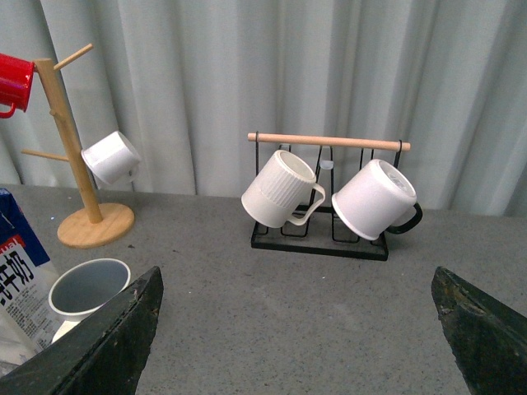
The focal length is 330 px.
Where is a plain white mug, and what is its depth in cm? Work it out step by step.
Pixel: (112, 158)
Edges: (94, 173), (135, 149)
Size in the image = √((135 - 94)² + (173 - 149)²) = 48 px
Physical size ≈ 7.6 cm
Distance from the camera = focal length · physical size / size in the image = 330 · 7.6 / 48 = 52.2 cm
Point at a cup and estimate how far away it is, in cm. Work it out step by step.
Pixel: (286, 180)
Edges: (262, 224), (307, 165)
Size in the image = √((307 - 262)² + (224 - 165)²) = 74 px
Physical size ≈ 11.3 cm
Distance from the camera = focal length · physical size / size in the image = 330 · 11.3 / 74 = 50.4 cm
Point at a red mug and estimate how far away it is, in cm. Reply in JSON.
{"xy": [17, 70], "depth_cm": 42.6}
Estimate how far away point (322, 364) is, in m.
0.373
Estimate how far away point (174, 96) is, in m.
0.600
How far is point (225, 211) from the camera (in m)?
0.655
